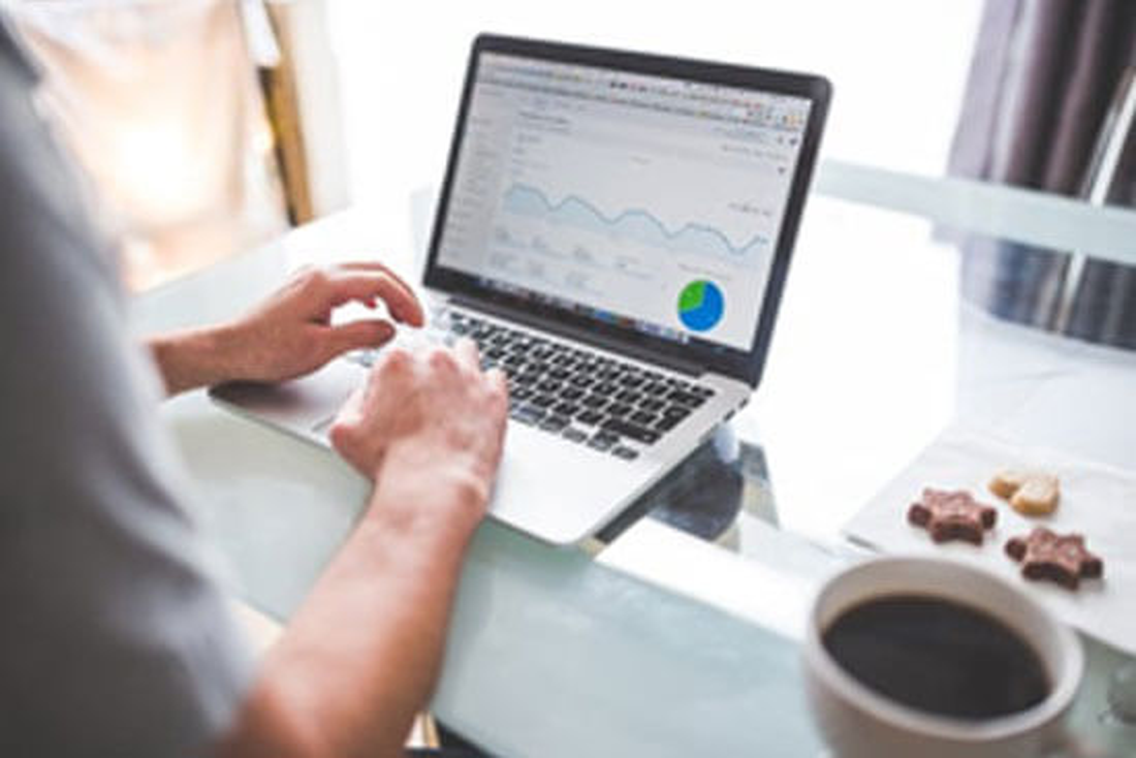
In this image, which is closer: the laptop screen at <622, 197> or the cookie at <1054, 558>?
cookie
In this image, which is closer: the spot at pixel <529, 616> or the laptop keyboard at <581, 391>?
spot at pixel <529, 616>
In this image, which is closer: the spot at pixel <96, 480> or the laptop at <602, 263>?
spot at pixel <96, 480>
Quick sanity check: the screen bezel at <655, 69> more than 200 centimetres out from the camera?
no
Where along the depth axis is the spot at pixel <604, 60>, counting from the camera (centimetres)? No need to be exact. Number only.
124
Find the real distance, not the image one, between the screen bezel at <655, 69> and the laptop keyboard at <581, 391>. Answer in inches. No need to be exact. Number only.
10
